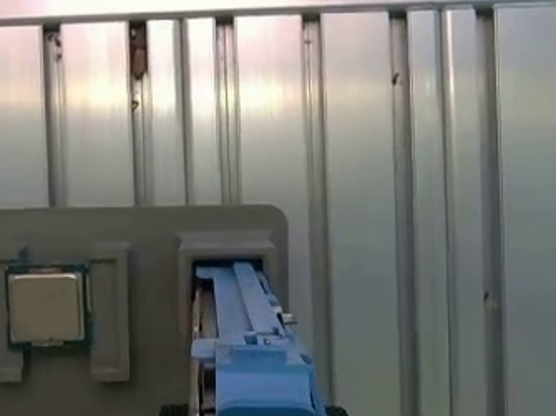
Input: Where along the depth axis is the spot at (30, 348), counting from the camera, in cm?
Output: Around 28.7 cm.
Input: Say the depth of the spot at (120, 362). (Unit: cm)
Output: Around 28.5 cm.
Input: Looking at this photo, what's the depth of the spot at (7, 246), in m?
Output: Around 0.283 m.
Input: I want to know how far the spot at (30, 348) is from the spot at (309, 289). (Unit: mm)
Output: Around 129 mm.
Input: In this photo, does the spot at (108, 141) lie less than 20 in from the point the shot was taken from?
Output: Yes.
